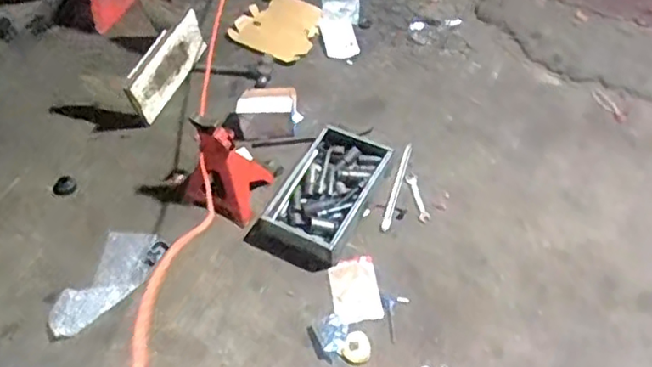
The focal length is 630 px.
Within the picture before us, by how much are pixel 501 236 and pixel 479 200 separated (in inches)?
4.20

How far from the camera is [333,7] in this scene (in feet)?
6.718

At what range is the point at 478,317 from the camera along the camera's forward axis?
1521mm

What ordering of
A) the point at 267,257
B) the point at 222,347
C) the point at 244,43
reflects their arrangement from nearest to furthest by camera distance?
the point at 222,347 → the point at 267,257 → the point at 244,43

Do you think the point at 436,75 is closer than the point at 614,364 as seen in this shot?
No

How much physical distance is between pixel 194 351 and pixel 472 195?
790 mm

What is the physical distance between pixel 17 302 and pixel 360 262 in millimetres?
791

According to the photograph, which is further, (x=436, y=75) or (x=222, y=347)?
(x=436, y=75)

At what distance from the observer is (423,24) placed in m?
1.960

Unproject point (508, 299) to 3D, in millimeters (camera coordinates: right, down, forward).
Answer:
(448, 284, 1536)

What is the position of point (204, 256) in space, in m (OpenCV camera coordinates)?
(-0.290, 0.173, 1.493)

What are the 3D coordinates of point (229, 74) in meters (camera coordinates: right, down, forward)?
(-0.265, -0.300, 1.722)

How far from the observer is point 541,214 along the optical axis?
63.81 inches

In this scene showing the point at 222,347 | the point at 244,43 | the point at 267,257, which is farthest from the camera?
the point at 244,43

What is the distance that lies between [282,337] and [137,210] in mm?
494

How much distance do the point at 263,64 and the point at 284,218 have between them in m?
0.506

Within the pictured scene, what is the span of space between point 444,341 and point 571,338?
31.5 cm

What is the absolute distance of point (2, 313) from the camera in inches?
55.02

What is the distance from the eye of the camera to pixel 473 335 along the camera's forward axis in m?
1.504

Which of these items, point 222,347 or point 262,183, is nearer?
point 222,347

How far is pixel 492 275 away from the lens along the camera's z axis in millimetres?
1559

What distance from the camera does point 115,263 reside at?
1.521 metres

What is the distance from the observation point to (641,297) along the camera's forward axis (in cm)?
150.1
